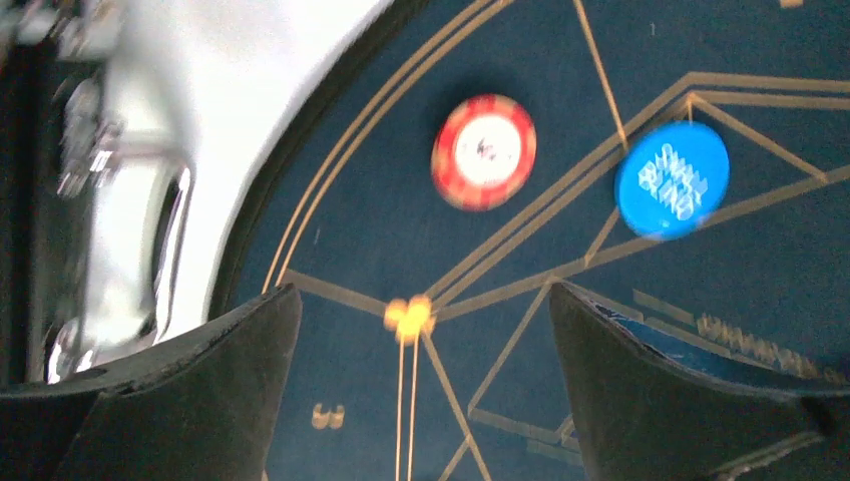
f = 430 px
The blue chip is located 126 mm from the end effector's fingertips.
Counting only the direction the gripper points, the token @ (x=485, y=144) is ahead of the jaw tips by 60 mm.
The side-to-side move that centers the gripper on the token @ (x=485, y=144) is 26 mm to the right.
